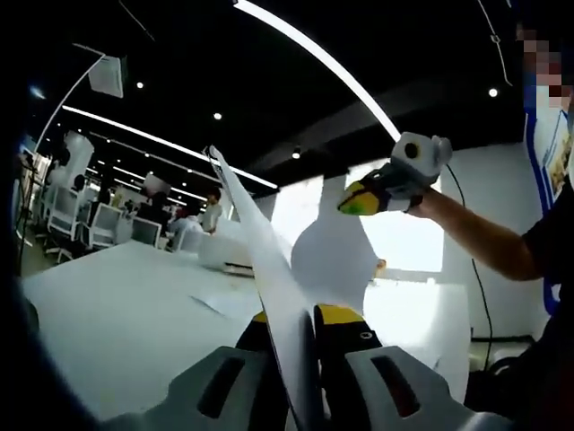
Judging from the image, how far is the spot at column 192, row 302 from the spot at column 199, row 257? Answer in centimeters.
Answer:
Approx. 57.8 centimeters.
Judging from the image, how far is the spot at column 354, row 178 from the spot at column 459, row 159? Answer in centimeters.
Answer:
Approx. 191.6 centimeters.
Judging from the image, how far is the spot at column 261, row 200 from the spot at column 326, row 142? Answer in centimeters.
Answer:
Approx. 344.7 centimeters.
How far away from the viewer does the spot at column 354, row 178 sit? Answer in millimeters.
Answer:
Approx. 3336 millimeters.
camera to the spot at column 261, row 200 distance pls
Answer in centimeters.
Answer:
Approx. 610.5 centimeters.
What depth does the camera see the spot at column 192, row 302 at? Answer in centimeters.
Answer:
Approx. 27.9 centimeters.
